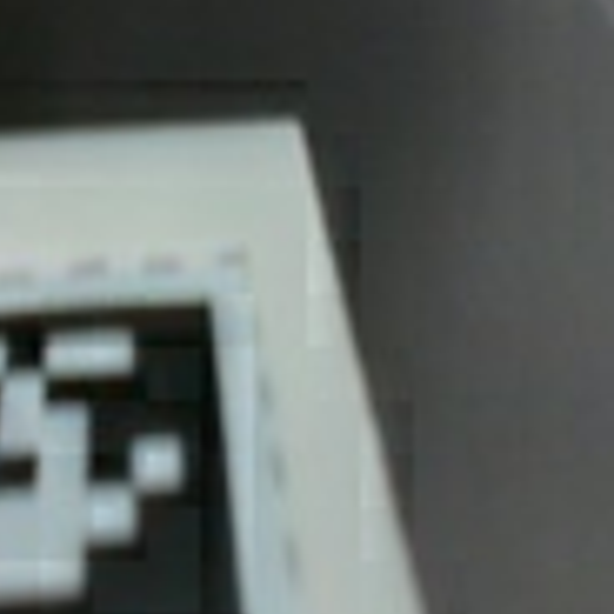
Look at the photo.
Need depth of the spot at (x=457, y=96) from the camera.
It's about 4.5in away.

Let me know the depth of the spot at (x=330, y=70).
I'd estimate 4.3in.

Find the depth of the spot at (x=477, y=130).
4.5in, roughly.

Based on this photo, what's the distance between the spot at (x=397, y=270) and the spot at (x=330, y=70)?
Approximately 0.6in.

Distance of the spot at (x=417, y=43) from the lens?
About 4.4in from the camera.

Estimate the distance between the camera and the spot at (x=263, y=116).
It's roughly 4.3in from the lens.

